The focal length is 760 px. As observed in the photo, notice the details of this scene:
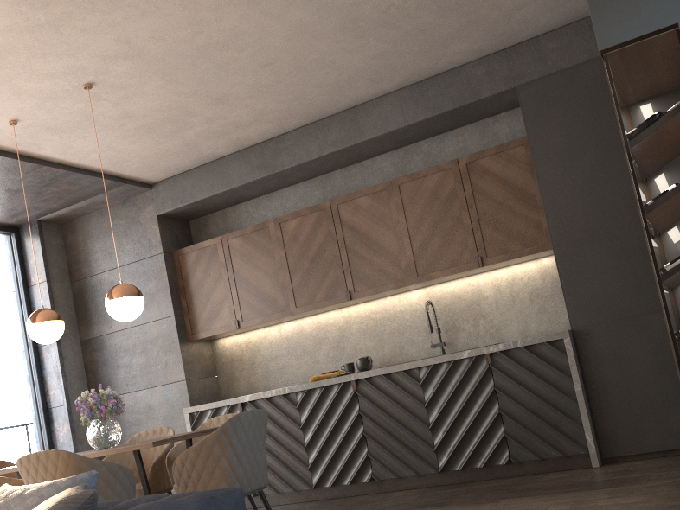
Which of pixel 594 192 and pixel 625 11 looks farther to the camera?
pixel 594 192

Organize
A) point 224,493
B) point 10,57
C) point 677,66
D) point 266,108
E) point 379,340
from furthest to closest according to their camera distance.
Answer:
point 379,340, point 266,108, point 10,57, point 677,66, point 224,493

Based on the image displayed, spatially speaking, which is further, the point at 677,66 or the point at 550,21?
the point at 550,21

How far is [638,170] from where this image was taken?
3654 mm

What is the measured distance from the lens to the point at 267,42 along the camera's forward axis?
4.89 m

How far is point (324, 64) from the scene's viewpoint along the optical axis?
17.6 ft

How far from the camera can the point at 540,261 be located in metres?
6.00

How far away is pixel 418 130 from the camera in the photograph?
622cm

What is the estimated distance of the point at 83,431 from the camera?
714cm

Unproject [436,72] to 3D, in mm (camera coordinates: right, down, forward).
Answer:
(726, -1374, 5929)

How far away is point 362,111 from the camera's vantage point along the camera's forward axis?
6229 mm

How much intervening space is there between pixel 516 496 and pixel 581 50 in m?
3.09

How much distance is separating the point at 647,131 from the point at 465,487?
283 cm

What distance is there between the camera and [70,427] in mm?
6975

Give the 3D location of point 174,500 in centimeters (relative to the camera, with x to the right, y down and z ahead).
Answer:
(-55, 82, 248)

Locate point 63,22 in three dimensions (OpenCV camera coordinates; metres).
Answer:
(-1.48, -1.24, 4.17)

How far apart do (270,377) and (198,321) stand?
842 millimetres

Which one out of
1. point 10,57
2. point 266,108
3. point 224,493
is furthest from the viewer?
point 266,108

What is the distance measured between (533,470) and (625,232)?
69.6 inches

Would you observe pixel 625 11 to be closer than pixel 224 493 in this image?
No

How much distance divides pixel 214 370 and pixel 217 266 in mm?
1055

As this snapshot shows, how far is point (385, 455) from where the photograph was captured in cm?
585

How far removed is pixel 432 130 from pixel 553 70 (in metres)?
1.10
